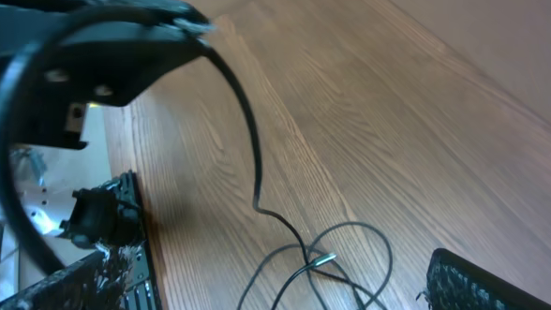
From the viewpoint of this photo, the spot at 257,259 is 52.8 cm away.
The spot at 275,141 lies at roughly 64.1 cm from the camera.
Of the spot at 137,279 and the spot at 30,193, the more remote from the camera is the spot at 137,279.
